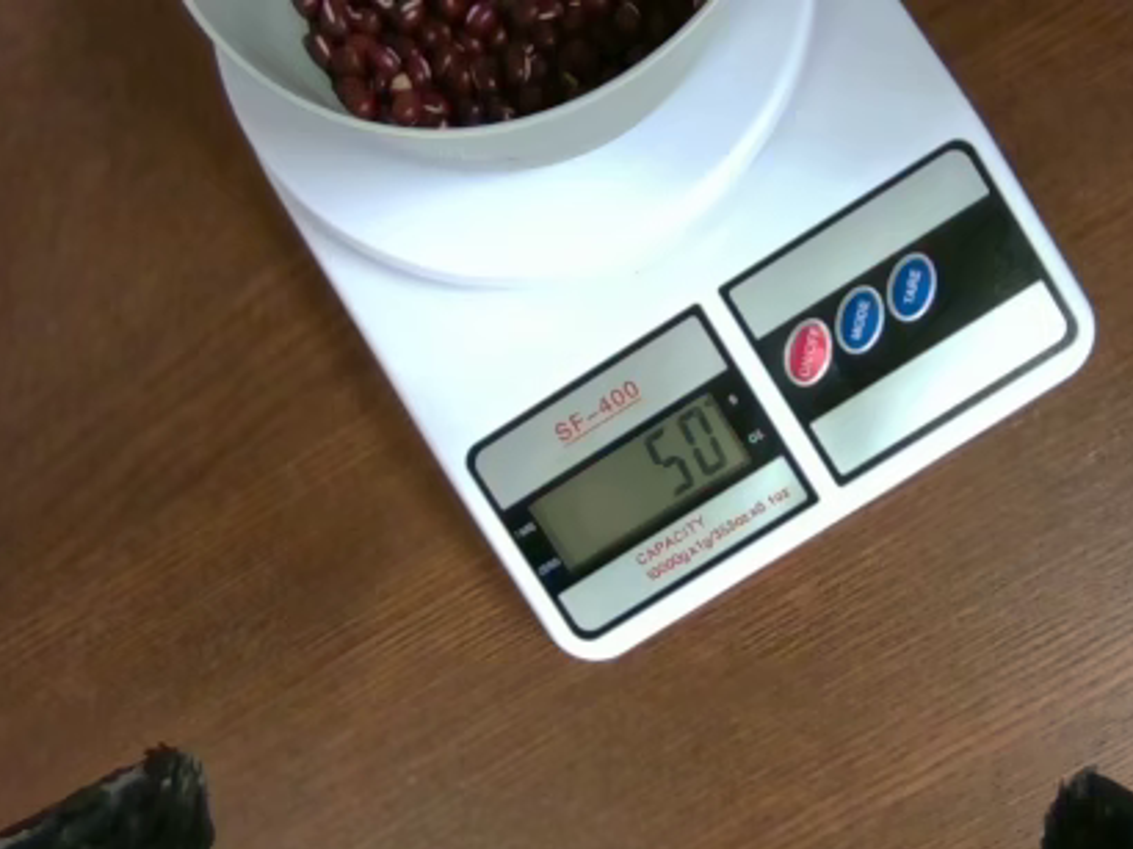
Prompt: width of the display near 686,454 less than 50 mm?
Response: Yes

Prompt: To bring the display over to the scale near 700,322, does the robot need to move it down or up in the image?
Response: up

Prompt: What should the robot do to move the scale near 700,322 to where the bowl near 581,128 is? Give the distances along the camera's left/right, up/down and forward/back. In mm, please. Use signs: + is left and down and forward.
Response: +26, -32, -35

